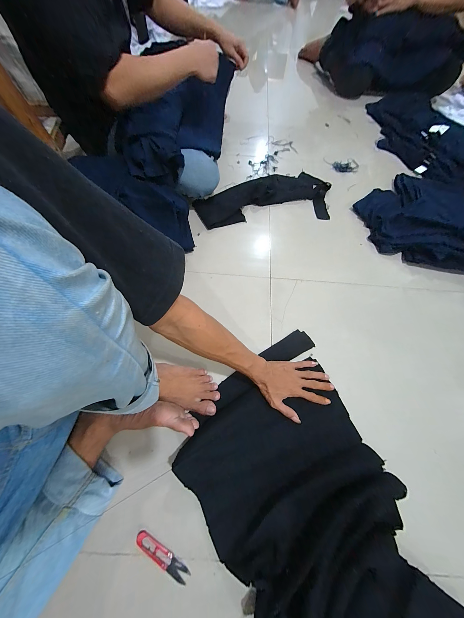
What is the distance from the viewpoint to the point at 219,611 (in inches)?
13.17

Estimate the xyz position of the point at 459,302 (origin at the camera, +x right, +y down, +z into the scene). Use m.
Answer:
(0.704, -0.019, 0.627)

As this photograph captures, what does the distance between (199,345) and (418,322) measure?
0.687m

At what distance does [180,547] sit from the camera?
1.174 ft

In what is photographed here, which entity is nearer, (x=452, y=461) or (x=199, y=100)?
(x=452, y=461)

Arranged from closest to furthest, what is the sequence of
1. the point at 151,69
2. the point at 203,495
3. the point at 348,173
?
the point at 203,495 → the point at 151,69 → the point at 348,173

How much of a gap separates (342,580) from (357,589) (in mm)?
23

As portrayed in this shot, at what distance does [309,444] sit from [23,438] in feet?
1.595

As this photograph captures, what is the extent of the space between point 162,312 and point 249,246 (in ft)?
1.588

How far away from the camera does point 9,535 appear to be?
299 mm

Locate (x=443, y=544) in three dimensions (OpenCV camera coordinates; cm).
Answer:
(38.2, 42.5, 36.6)

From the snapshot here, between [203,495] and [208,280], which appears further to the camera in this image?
[208,280]

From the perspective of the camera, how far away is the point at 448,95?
1.312 m

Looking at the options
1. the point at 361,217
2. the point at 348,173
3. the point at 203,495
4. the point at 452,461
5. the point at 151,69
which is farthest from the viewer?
the point at 348,173

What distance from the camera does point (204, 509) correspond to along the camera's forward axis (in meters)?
0.369

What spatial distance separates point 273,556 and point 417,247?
0.855 meters

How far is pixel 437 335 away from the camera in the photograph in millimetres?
611

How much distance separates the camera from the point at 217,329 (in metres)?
0.326

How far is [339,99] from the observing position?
4.312ft

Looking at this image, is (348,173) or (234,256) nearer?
(234,256)

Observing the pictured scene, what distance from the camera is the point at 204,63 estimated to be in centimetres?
57.4

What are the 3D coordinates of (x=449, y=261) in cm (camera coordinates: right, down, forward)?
(68.8, -15.2, 64.2)

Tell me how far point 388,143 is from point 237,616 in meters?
1.628
